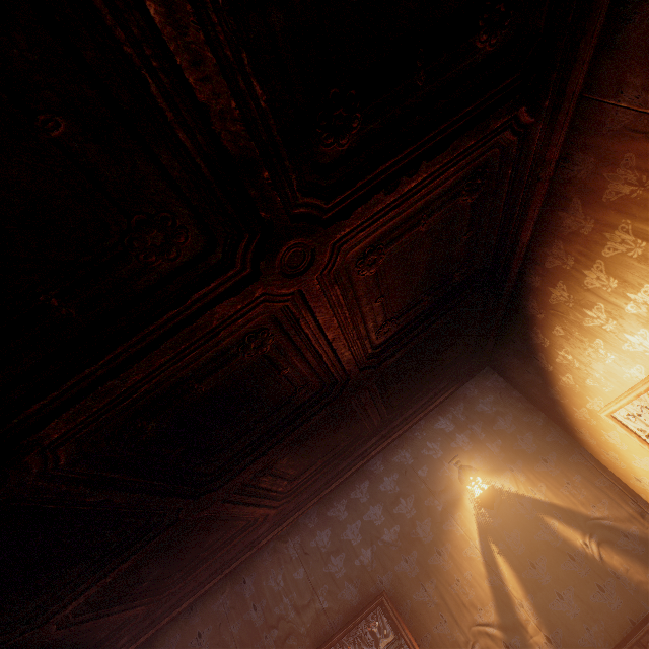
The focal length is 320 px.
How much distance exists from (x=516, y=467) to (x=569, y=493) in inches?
23.5

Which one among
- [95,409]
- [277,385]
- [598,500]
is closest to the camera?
[95,409]

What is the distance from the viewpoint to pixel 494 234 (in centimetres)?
284

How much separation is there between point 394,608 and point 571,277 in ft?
13.6

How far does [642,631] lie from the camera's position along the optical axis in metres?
3.30

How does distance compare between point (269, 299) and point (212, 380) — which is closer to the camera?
point (269, 299)

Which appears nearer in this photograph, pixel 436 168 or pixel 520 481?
pixel 436 168

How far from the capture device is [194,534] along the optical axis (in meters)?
3.47

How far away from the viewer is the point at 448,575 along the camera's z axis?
156 inches

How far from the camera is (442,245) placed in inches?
98.2

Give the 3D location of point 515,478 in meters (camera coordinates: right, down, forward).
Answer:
(2.51, 2.02, 4.27)

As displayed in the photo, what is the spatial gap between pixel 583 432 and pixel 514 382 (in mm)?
958

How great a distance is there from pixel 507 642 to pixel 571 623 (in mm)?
707

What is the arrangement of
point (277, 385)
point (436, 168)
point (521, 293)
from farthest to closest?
point (521, 293)
point (277, 385)
point (436, 168)

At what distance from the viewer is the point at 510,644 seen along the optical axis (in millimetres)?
3525

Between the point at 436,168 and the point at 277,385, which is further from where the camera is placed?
the point at 277,385

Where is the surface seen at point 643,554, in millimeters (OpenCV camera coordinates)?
(3540, 2549, 3602)

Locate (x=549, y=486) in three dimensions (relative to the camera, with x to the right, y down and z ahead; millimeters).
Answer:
(2858, 2058, 4129)

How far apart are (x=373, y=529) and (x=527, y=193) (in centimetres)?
434

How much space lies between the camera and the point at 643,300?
2354 millimetres

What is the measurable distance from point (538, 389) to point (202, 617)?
5470mm

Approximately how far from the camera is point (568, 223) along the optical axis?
247 cm

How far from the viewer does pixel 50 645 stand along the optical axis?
10.7ft
